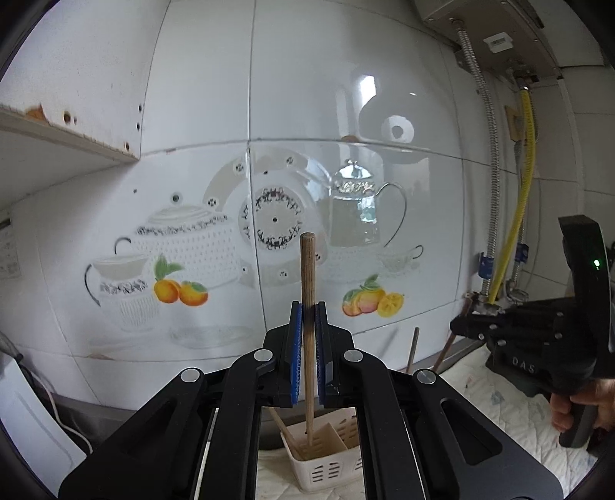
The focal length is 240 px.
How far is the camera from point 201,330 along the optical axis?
250 mm

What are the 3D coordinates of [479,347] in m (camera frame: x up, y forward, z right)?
(-0.218, 0.393, 0.377)

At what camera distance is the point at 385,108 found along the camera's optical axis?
0.857 feet

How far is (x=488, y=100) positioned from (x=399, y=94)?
0.517 ft

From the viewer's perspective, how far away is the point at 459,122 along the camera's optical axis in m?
0.301

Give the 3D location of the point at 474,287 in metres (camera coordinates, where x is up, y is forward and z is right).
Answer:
(-0.076, 0.381, 0.323)

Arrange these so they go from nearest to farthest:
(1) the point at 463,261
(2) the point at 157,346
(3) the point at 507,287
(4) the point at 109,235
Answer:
(4) the point at 109,235 → (2) the point at 157,346 → (1) the point at 463,261 → (3) the point at 507,287

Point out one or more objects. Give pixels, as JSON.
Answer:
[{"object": "white utensil holder", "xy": [327, 467]}, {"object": "held chopstick", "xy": [307, 307]}]

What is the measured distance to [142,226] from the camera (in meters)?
0.208

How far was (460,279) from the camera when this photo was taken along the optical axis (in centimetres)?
36.1

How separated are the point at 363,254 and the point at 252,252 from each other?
134 mm

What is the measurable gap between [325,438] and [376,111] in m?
0.439

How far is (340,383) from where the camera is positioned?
66mm

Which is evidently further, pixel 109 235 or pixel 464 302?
pixel 464 302

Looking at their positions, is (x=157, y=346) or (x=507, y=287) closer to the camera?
(x=157, y=346)

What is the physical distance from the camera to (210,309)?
248 millimetres

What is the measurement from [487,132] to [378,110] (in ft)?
0.912

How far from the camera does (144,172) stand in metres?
0.198
